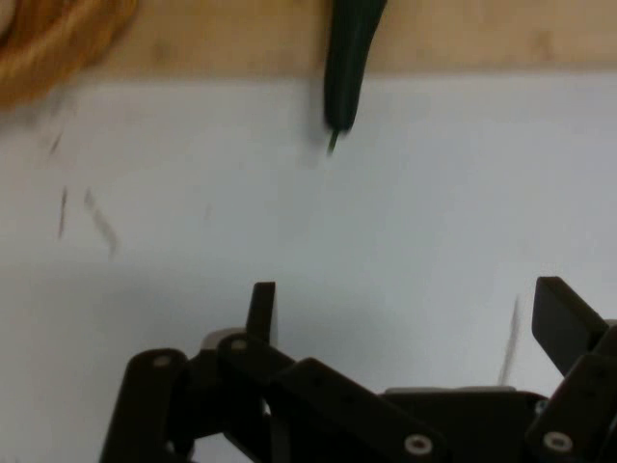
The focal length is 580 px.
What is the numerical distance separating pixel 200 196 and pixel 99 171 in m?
0.066

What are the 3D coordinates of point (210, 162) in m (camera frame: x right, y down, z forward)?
(-0.062, -0.043, 0.365)

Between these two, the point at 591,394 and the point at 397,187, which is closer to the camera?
the point at 591,394

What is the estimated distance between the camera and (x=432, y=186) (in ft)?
1.165

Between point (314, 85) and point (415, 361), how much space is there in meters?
0.180

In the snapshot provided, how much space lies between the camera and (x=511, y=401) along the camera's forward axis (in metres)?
0.114

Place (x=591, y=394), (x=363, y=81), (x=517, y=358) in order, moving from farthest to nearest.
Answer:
(x=363, y=81)
(x=517, y=358)
(x=591, y=394)

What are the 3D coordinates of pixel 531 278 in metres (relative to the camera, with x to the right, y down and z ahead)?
(0.130, 0.028, 0.343)

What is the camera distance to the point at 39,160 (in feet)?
1.217

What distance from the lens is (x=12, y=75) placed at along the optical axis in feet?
1.101

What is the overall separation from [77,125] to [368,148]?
0.607 feet

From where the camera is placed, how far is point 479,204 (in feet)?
1.153

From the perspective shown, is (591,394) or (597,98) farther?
(597,98)

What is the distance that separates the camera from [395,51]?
0.370m

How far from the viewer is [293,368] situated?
118mm

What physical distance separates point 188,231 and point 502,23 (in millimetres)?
235

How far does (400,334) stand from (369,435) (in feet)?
0.819

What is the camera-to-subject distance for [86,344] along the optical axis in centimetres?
35.0

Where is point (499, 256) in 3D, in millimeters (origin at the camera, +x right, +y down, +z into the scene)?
(113, 15, 346)

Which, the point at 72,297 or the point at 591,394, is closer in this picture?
the point at 591,394

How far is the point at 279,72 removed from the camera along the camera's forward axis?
37.2 cm

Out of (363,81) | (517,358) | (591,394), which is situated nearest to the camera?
(591,394)

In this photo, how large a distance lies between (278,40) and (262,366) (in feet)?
0.959
